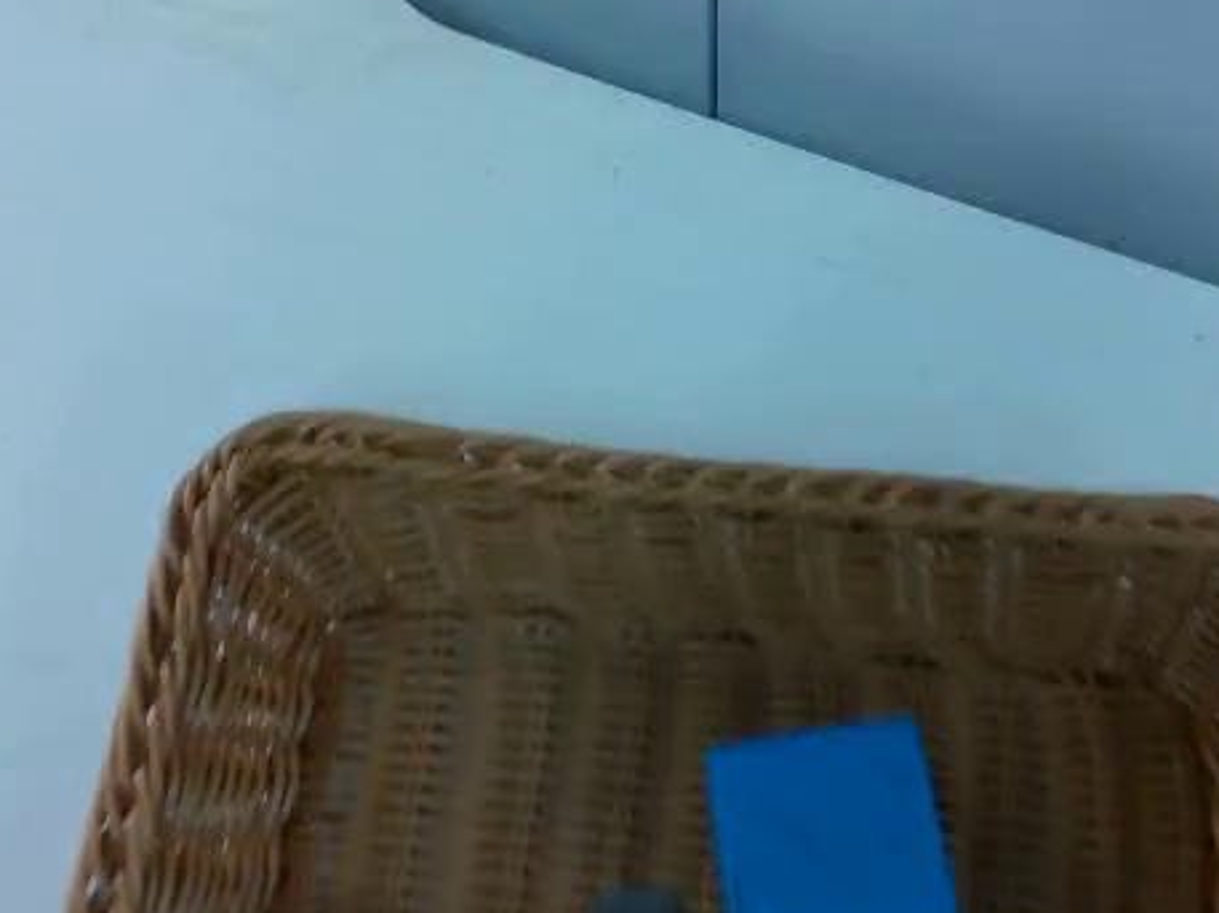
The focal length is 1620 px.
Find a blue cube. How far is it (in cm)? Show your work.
Location: (833, 866)
Edges: (717, 871), (941, 835)
Apparent span = sqrt((941 - 717)**2 + (871 - 835)**2) = 227 px
True span ~ 5.1 cm
Depth = focal length * true span / apparent span = 1620 * 5.1 / 227 = 36.4 cm
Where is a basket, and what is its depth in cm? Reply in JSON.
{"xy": [441, 666], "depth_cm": 44.8}
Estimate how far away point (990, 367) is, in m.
0.491
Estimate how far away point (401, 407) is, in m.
0.489
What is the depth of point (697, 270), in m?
0.506
